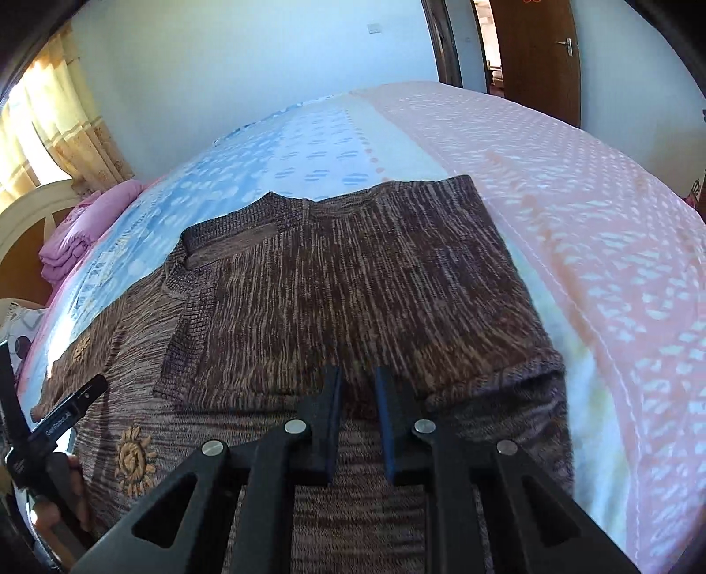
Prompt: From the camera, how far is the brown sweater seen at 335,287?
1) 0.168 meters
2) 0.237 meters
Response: 1

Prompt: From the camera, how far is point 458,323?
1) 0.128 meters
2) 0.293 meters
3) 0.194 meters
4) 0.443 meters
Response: 1

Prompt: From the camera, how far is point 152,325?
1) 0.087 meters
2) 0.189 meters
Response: 2

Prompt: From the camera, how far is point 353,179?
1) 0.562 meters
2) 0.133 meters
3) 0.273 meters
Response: 3

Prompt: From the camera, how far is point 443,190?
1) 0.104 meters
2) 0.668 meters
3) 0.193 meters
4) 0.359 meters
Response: 3

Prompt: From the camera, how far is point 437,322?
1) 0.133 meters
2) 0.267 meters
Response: 1

